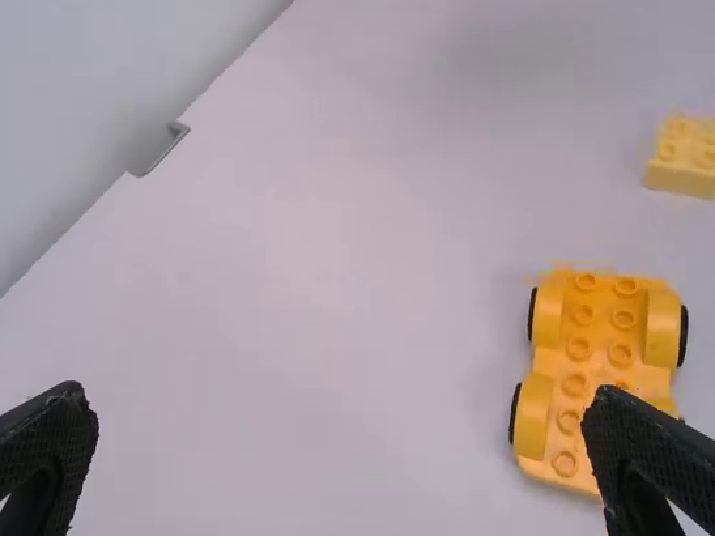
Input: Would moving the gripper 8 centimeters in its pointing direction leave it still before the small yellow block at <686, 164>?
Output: yep
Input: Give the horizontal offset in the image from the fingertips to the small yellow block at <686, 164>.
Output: 17.5 centimeters right
